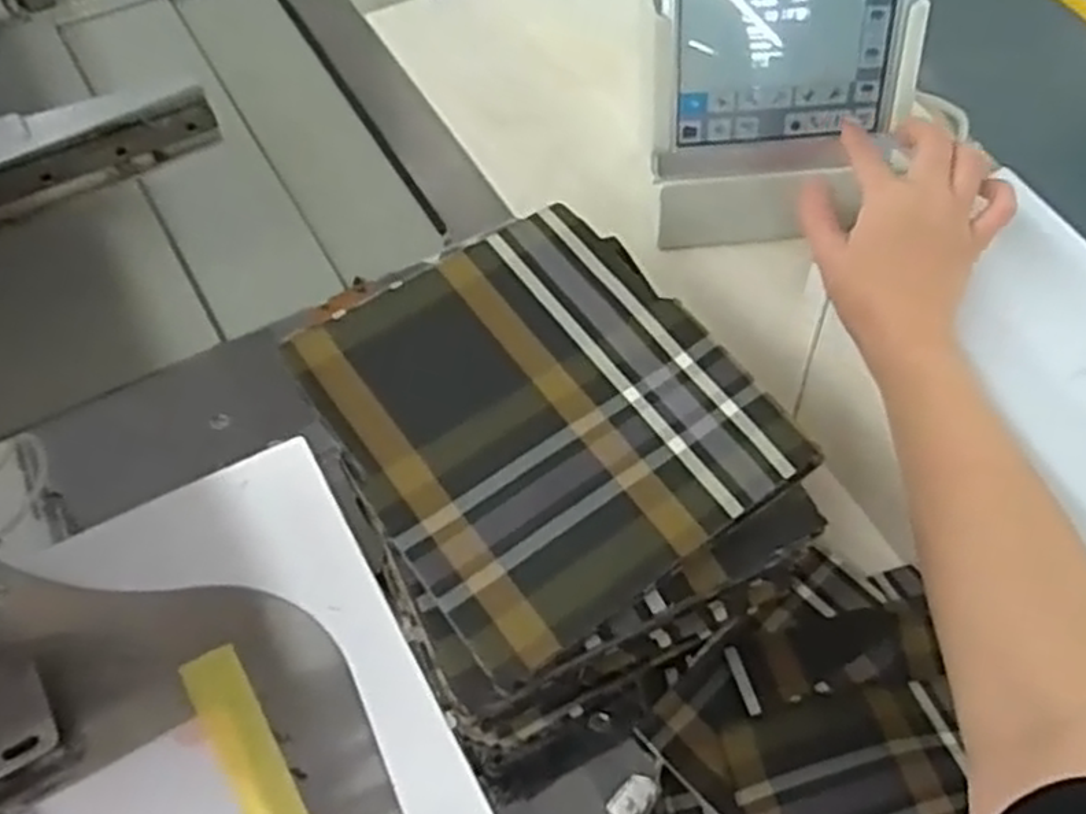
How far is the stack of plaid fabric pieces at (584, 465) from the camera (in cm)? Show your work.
Edges: (426, 262), (641, 709)
Real span ≈ 22.2 cm
Span in pixels = √((641 - 426)² + (709 - 262)²) = 496 px
Focal length ≈ 950 px
Distance = focal length · real span / span in pixels = 950 · 22.2 / 496 = 42.5 cm
